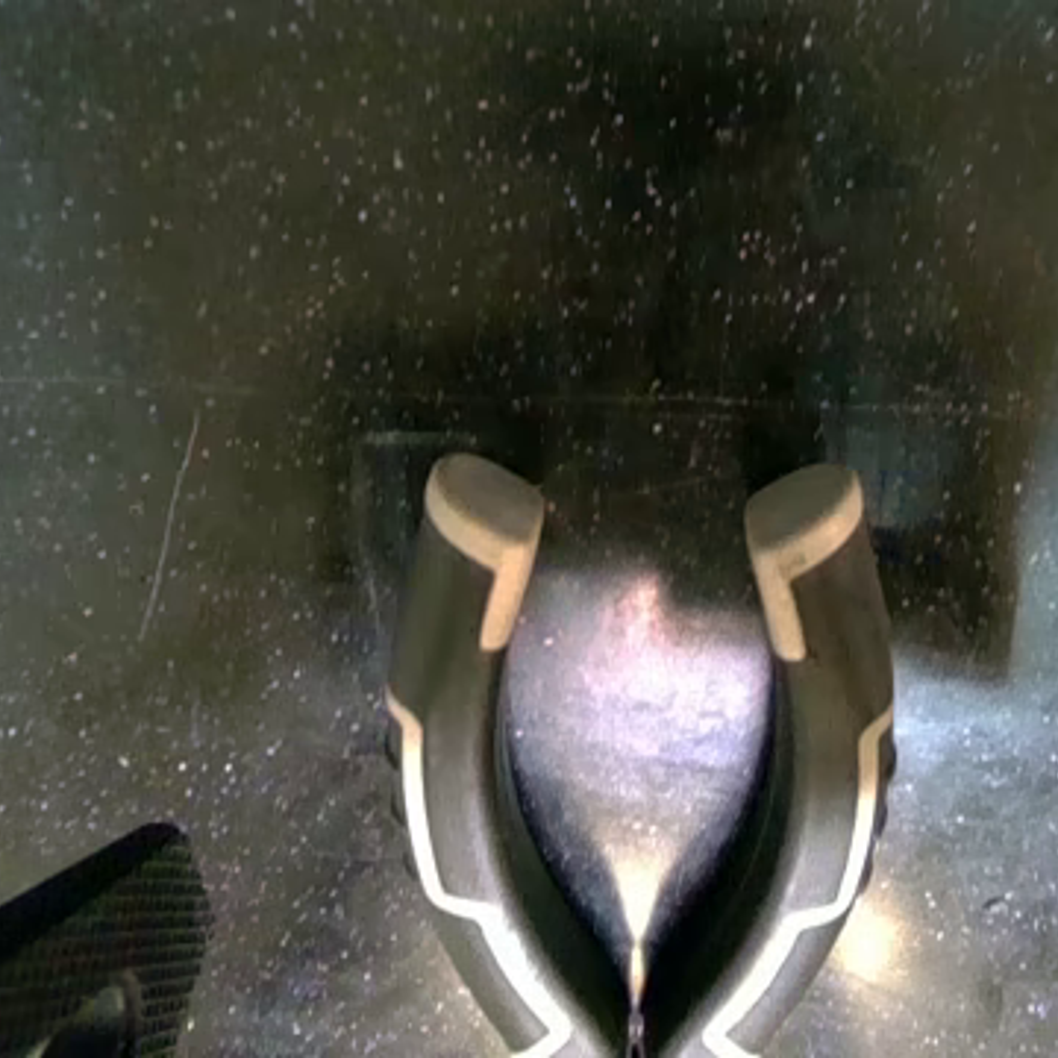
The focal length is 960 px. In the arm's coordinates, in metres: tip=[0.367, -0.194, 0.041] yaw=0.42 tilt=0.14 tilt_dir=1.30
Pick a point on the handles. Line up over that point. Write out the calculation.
Handles: pixel (830, 733)
Where the gripper would land: (635, 752)
Offset right in the image ~ 0.021 m
Offset up in the image ~ 0.012 m
Image right, in the arm's axes = (cos(yaw), sin(yaw)) = (cos(0.42), sin(0.42)) = (0.913, 0.408)
Image up, in the arm's axes = (-sin(yaw), cos(yaw)) = (-0.408, 0.913)
Move = offset right * image right + offset up * image up = 0.021 * (0.913, 0.408) + 0.012 * (-0.408, 0.913) = (0.014, 0.020) m
Target = tip + move = (0.367, -0.194) + (0.014, 0.020) = (0.381, -0.174) m
Distance to move = sqrt(0.014**2 + 0.020**2) = 0.024 m
Already lined up (within 0.02 m)? 0.024 >= 0.02, so no
